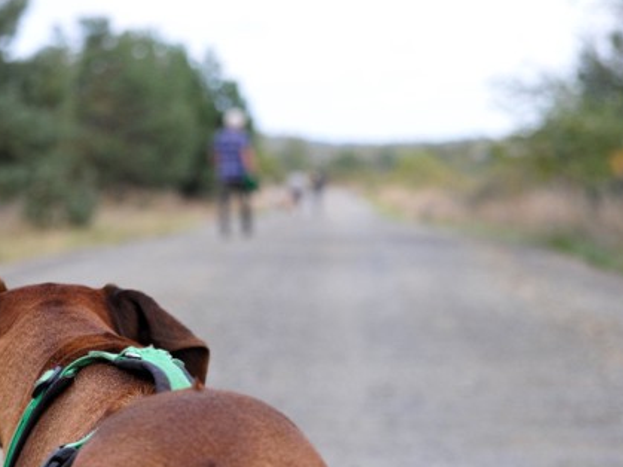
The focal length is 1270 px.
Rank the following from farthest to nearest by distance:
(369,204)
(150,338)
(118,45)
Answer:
(369,204) > (118,45) > (150,338)

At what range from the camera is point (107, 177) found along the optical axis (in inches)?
1729

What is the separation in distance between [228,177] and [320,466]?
65.6ft

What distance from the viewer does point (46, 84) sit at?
26768mm

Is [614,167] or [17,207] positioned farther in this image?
[17,207]

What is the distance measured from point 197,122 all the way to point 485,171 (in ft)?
53.1

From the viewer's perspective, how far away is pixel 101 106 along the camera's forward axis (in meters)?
43.0

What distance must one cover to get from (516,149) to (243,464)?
2175cm

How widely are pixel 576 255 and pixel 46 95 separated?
1219 centimetres

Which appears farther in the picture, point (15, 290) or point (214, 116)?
point (214, 116)

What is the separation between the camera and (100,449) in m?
1.95

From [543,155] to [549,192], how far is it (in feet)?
14.6

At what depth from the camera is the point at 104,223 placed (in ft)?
102

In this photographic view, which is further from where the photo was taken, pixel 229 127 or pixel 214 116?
pixel 214 116

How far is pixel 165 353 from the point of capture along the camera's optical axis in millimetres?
2403

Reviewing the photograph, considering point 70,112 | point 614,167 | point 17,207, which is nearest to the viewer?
point 614,167

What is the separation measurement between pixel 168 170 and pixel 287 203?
25.2 ft

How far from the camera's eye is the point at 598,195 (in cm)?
2307

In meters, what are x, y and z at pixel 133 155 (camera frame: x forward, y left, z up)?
(43.37, 6.08, 2.66)

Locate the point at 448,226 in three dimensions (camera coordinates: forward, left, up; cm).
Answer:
(3467, -372, 18)

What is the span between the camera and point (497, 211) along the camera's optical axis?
34.3 meters

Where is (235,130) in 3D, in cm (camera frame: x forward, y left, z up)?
(2201, 131, 178)

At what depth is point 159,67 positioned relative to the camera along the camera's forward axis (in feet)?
157
